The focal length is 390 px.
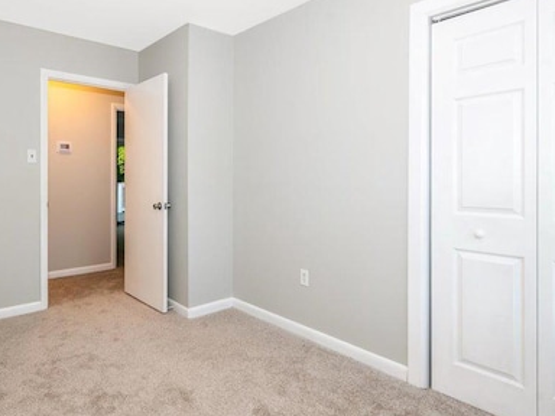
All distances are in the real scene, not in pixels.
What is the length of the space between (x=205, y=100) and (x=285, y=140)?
822 mm

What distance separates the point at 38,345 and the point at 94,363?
54 cm

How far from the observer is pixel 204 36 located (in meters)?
3.18

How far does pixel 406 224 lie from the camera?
2356 mm

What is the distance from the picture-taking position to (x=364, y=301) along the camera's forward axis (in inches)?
102

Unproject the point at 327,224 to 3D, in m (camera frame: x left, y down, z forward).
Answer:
(-0.33, 0.11, 2.79)

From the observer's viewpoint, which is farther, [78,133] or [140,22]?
[78,133]

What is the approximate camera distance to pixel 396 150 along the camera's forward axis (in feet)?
7.81

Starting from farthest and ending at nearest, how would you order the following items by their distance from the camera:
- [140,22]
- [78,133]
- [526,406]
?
[78,133] → [140,22] → [526,406]

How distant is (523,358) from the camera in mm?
2065

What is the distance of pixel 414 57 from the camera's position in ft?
7.39

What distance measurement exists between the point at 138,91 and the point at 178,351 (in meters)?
2.33

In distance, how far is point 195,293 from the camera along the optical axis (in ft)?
10.8

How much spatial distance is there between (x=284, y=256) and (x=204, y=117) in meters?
1.35

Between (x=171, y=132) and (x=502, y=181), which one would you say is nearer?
(x=502, y=181)

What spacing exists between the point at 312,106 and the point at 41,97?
2342mm

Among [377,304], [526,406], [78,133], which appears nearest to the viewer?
[526,406]

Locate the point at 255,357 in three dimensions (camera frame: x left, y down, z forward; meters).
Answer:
(0.17, 0.98, 2.61)

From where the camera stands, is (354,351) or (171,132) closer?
(354,351)

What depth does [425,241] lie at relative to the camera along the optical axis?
2.31 m

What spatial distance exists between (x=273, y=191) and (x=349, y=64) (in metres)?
1.12

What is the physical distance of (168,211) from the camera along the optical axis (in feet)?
11.0

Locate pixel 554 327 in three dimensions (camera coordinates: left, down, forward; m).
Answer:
(-1.22, 0.53, 1.97)
